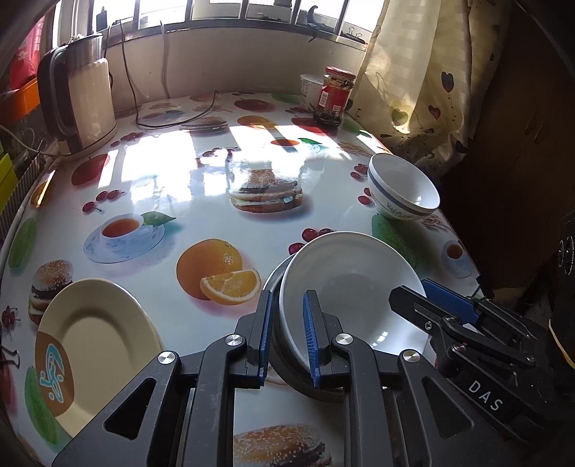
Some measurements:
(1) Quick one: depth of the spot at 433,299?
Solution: approximately 139 millimetres
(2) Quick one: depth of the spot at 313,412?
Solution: approximately 139 millimetres
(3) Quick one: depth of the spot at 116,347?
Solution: approximately 122 millimetres
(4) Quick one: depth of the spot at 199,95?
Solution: approximately 460 millimetres
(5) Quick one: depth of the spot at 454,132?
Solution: approximately 460 millimetres
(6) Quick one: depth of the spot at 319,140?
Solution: approximately 385 millimetres
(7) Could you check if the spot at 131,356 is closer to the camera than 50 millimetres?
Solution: no
